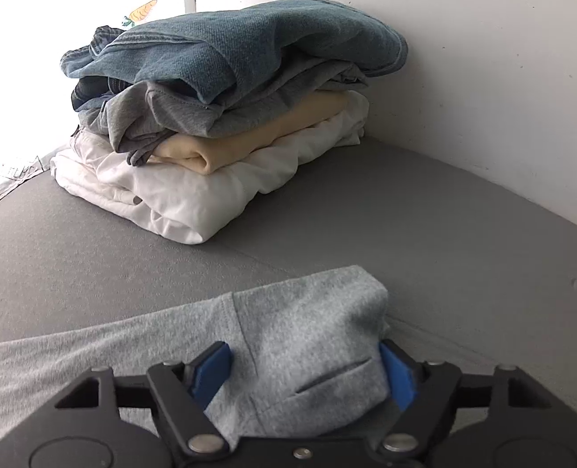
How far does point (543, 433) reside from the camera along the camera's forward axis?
0.042m

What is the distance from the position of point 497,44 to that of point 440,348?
262 mm

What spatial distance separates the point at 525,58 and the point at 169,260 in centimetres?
33.5

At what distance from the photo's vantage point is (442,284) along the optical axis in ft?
0.625

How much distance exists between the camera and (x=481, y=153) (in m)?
0.284

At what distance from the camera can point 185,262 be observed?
0.222m

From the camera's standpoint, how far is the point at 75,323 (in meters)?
0.181

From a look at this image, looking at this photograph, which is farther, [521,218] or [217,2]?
[217,2]

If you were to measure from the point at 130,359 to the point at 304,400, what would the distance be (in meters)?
0.100

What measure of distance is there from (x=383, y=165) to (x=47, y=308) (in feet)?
1.069

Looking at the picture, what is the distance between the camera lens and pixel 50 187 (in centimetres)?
37.2

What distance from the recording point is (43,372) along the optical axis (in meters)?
0.147

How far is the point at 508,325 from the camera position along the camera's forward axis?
0.158m

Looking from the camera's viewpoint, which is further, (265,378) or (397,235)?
(397,235)

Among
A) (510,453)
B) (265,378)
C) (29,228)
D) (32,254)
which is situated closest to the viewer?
(510,453)

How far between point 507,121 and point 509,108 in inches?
0.53

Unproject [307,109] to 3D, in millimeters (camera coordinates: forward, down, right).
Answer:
(268, -106, 15)

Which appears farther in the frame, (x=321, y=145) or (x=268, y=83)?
(x=321, y=145)

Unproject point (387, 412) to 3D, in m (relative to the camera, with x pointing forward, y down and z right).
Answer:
(0.117, 0.073, 0.040)

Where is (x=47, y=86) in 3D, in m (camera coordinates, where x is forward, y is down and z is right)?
(0.397, -0.253, -0.393)

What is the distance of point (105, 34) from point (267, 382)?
0.394 meters

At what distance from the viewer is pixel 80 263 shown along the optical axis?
0.757ft

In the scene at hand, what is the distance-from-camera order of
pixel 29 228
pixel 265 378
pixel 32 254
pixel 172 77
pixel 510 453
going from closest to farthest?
pixel 510 453 → pixel 265 378 → pixel 172 77 → pixel 32 254 → pixel 29 228
